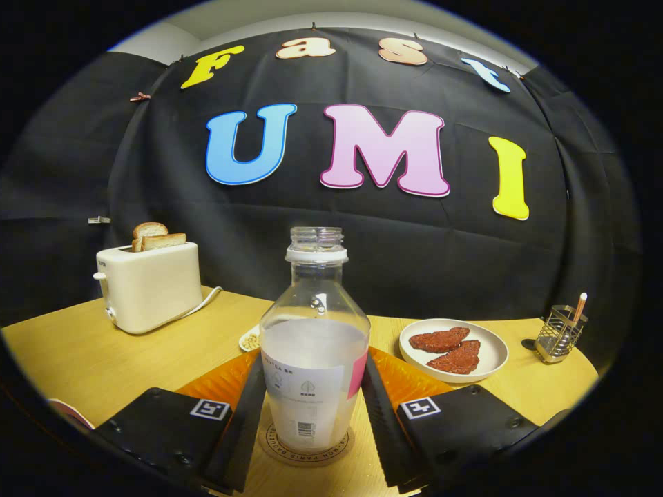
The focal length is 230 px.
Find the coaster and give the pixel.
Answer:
[308, 458]

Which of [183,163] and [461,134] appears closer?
[461,134]

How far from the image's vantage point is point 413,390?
83 mm

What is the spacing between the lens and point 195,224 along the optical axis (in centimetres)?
64.9

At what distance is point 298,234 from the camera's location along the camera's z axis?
0.355ft

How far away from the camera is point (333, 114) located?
551 millimetres

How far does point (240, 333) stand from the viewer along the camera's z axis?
35.7 cm

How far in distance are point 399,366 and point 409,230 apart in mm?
494

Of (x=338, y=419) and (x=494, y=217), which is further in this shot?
(x=494, y=217)

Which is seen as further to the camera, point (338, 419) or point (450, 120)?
point (450, 120)

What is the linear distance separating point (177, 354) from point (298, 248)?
1.061ft

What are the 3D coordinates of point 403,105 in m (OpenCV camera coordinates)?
(0.223, -0.492, 0.522)

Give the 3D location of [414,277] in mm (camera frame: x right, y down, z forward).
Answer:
(219, 87, 568)

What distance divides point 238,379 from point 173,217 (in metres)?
0.799

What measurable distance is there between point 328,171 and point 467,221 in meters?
0.404

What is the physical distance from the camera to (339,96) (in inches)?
21.38

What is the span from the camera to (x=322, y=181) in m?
0.576

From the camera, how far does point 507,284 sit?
1.734ft
